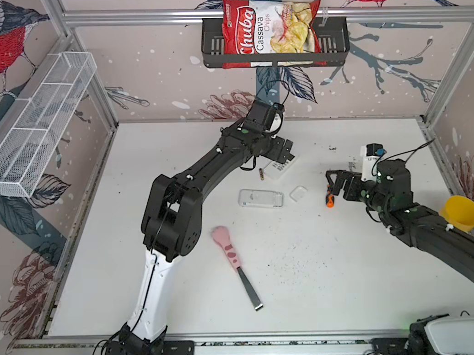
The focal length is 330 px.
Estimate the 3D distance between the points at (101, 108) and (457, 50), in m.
1.22
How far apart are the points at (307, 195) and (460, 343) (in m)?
0.53
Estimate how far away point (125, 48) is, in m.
1.06
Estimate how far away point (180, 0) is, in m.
0.95
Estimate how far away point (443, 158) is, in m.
1.18
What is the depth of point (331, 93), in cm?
120.5
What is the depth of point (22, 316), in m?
0.80
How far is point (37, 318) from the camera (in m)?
0.85
